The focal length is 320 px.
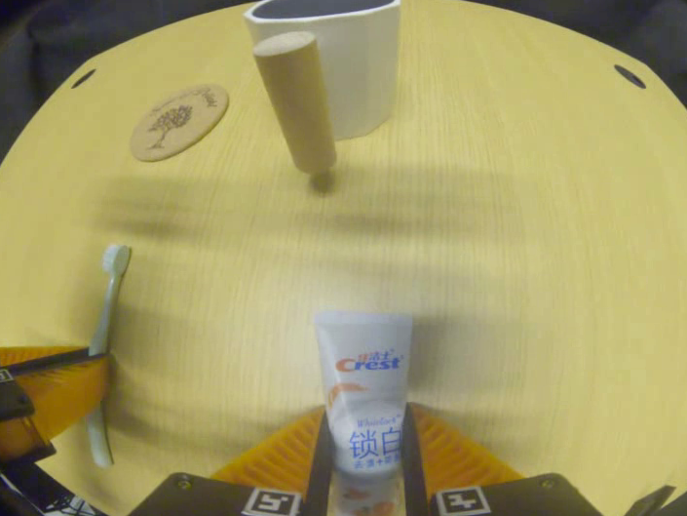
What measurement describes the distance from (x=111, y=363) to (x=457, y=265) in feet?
0.696

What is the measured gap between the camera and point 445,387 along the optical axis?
124 mm

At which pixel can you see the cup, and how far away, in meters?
(351, 54), 0.112 meters

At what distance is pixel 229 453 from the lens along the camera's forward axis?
0.122m

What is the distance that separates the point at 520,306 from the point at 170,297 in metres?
0.183

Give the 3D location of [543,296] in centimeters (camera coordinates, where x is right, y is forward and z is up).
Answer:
(9.9, 13.1, -2.0)

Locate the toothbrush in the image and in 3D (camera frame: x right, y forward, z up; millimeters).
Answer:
[104, 327], at (-151, 147, -45)

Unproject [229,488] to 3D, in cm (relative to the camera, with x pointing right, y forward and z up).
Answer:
(-3.5, 6.1, -7.4)

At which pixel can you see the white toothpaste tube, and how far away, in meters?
[362,376], 0.107 meters

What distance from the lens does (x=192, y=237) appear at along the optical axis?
16.2cm

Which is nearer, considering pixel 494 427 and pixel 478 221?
pixel 494 427

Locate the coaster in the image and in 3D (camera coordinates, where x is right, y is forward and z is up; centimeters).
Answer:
(178, 122), at (-12.7, 19.2, 11.8)

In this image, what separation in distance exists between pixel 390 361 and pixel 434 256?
2.47 inches

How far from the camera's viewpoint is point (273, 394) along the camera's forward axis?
13.2cm

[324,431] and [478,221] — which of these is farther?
[478,221]

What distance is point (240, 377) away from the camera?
0.135 m

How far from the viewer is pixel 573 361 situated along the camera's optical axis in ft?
0.387

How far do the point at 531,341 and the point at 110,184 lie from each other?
0.986 ft

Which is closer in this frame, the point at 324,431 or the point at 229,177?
the point at 324,431

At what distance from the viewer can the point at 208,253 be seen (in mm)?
158

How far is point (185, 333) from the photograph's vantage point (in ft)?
0.475
